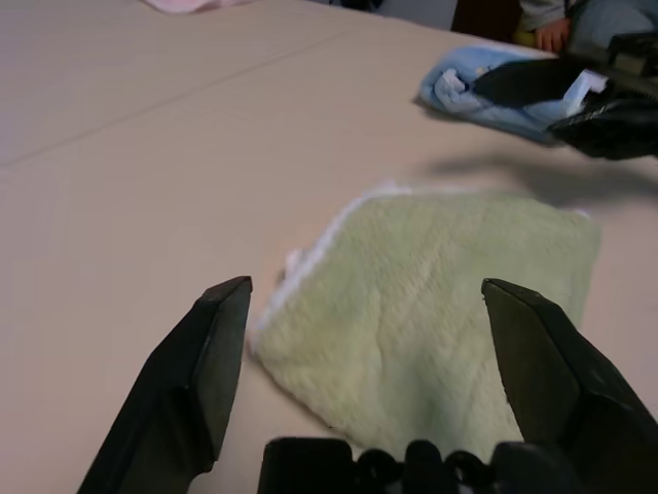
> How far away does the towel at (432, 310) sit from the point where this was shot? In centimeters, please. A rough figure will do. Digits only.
19
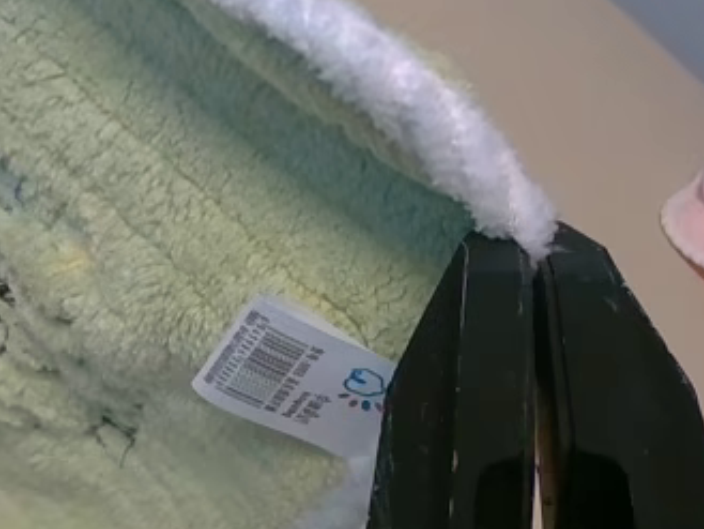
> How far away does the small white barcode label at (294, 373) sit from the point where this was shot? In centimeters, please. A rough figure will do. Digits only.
14
